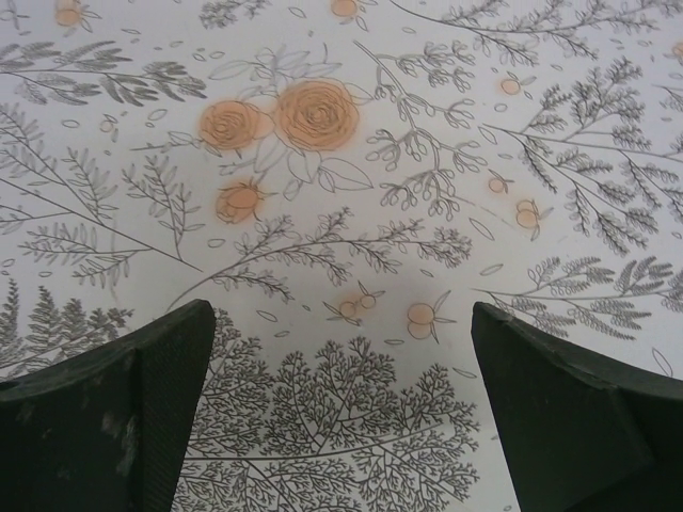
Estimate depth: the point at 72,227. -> 18.0 centimetres
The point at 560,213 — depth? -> 18.8 centimetres
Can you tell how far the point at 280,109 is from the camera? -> 19.8 centimetres
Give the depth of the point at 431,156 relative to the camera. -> 19.4 centimetres
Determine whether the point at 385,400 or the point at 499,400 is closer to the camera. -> the point at 499,400
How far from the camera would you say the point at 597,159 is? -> 19.6 centimetres
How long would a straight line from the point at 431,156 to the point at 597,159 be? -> 7.9 centimetres
